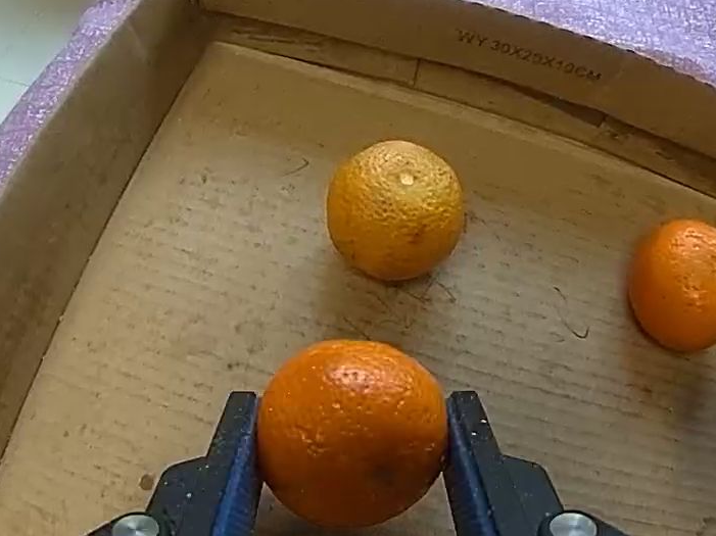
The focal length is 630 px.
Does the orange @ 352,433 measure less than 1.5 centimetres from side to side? nope
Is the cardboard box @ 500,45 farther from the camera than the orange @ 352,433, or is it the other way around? the cardboard box
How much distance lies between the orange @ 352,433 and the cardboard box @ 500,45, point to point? about 11.5 centimetres
